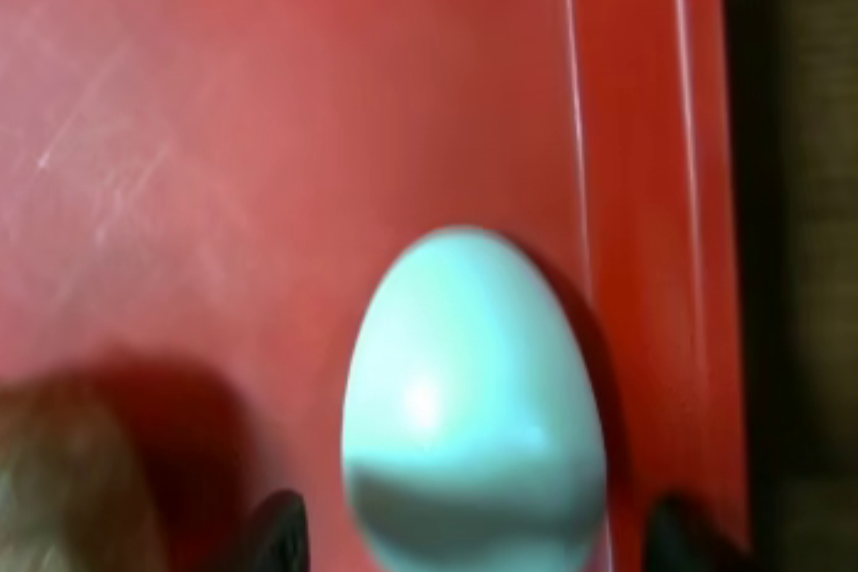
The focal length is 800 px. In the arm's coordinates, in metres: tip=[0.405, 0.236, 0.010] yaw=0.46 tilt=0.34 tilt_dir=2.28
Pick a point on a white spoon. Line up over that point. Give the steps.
White spoon: at (472, 400)
Spot straight below the gripper: (477, 516)
Offset right in the picture ~ -0.001 m
Offset up in the picture ~ 0.014 m
Picture right, in the arm's axes = (cos(yaw), sin(yaw)) = (cos(0.46), sin(0.46)) = (0.896, 0.444)
Picture up, in the arm's axes = (-sin(yaw), cos(yaw)) = (-0.444, 0.896)
Move = offset right * picture right + offset up * picture up = -0.001 * (0.896, 0.444) + 0.014 * (-0.444, 0.896) = (-0.007, 0.012) m
New position = tip + move = (0.405, 0.236) + (-0.007, 0.012) = (0.398, 0.248) m
Length of the move = sqrt((-0.007)**2 + 0.012**2) = 0.014 m
Lined up before moving (within 0.02 m)? 0.014 < 0.02, so yes
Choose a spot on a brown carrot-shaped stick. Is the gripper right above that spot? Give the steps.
Brown carrot-shaped stick: at (3, 521)
Spot straight below the gripper: (477, 516)
Offset right in the picture ~ -0.050 m
Offset up in the picture ~ 0.005 m
Picture right, in the arm's axes = (cos(yaw), sin(yaw)) = (cos(0.46), sin(0.46)) = (0.896, 0.444)
Picture up, in the arm's axes = (-sin(yaw), cos(yaw)) = (-0.444, 0.896)
Move = offset right * picture right + offset up * picture up = -0.050 * (0.896, 0.444) + 0.005 * (-0.444, 0.896) = (-0.047, -0.018) m
New position = tip + move = (0.405, 0.236) + (-0.047, -0.018) = (0.358, 0.218) m
Length of the move = sqrt((-0.047)**2 + (-0.018)**2) = 0.050 m
Lined up (within 0.02 m)? 0.050 >= 0.02, so no
